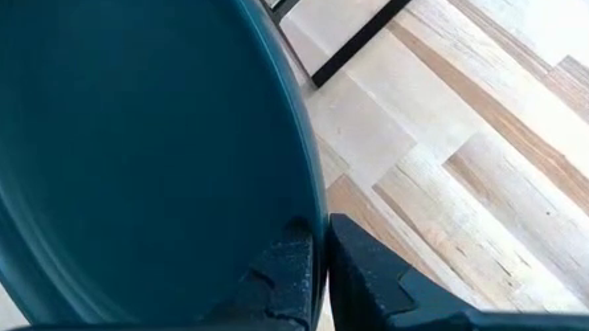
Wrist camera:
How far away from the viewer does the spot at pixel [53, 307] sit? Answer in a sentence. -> From the viewpoint of this photo, the spot at pixel [53, 307] is 17.8 centimetres away.
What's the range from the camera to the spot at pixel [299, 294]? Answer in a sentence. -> The photo places the spot at pixel [299, 294] at a depth of 6.6 centimetres.
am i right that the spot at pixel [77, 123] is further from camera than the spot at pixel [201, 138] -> yes
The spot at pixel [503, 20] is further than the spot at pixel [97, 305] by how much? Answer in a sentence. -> The extra depth of the spot at pixel [503, 20] over the spot at pixel [97, 305] is 13.2 centimetres.
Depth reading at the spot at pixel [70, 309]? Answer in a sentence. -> The range from the camera to the spot at pixel [70, 309] is 17.7 centimetres.
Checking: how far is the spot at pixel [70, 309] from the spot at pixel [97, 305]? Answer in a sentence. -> Taking depth into account, the spot at pixel [70, 309] and the spot at pixel [97, 305] are 1.3 centimetres apart.
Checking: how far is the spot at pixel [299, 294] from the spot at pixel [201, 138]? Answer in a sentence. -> The spot at pixel [299, 294] and the spot at pixel [201, 138] sit about 7.7 centimetres from each other.
